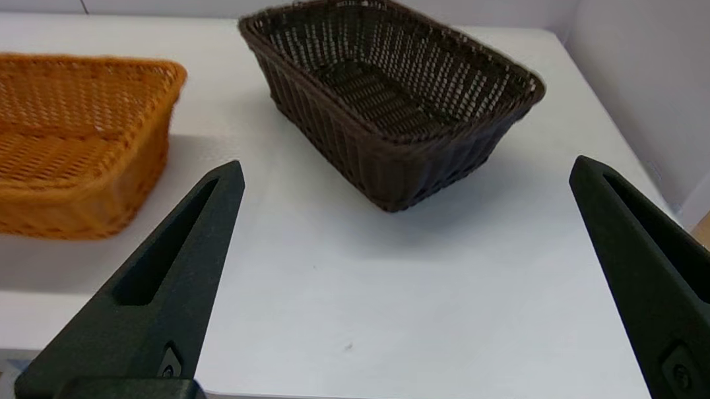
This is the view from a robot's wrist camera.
Q1. How far is the spot at [332, 270] from me, looking through this camera? Reply in plain English.
A1. 32.1 cm or so.

Q2. Along the viewing direction, how far away is the spot at [312, 351]? Reply in plain English.
A2. Maybe 27.5 cm.

Q3. Could you estimate how far the spot at [28, 302] is from the camera? Reply in plain English.
A3. 30.0 cm, roughly.

Q4. Depth estimate for the spot at [252, 205], please. Reply in plain English.
A4. Maybe 37.0 cm.

Q5. How far does the spot at [478, 343] lie from the point of view of this shot? Reply in plain English.
A5. I'd estimate 27.8 cm.

